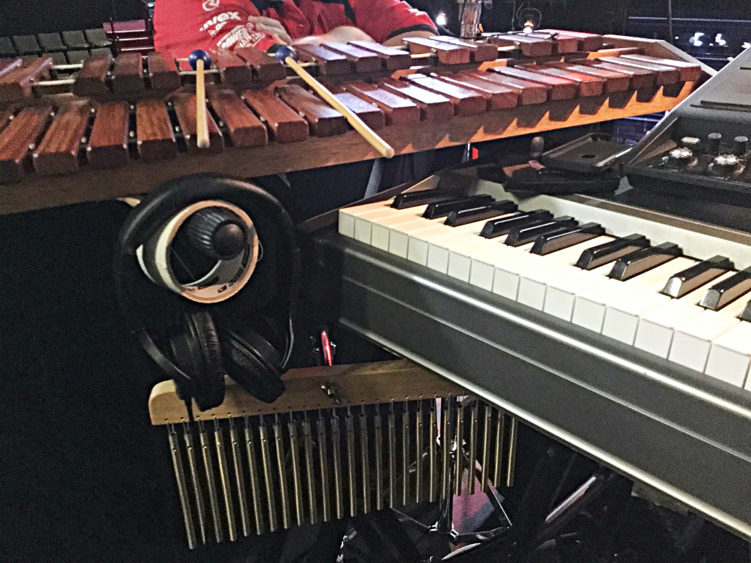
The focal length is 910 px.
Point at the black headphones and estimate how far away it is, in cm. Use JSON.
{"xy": [194, 322], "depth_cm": 77.0}
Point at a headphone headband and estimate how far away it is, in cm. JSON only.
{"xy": [171, 206], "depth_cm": 71.7}
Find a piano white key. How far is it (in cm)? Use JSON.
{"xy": [640, 307], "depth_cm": 65.9}
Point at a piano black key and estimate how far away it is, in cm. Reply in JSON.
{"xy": [480, 212], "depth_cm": 84.5}
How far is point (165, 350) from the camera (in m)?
0.781
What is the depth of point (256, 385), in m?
0.804
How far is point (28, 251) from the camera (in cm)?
95.5
